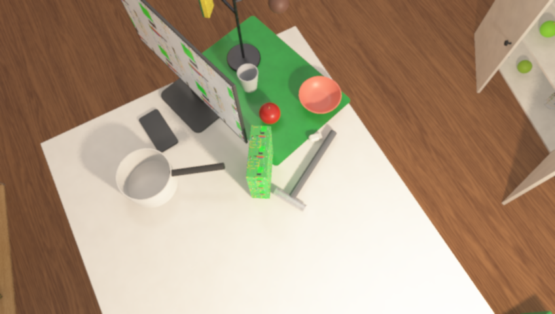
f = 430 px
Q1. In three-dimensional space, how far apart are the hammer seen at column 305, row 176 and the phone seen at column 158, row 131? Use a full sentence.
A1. The 3D distance between the hammer seen at column 305, row 176 and the phone seen at column 158, row 131 comes to 0.53 meters.

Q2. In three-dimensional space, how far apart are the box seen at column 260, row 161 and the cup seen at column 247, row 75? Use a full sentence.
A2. The 3D distance between the box seen at column 260, row 161 and the cup seen at column 247, row 75 comes to 0.43 meters.

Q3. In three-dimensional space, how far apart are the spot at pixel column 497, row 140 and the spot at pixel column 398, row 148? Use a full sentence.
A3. The 3D distance between the spot at pixel column 497, row 140 and the spot at pixel column 398, row 148 comes to 0.52 meters.

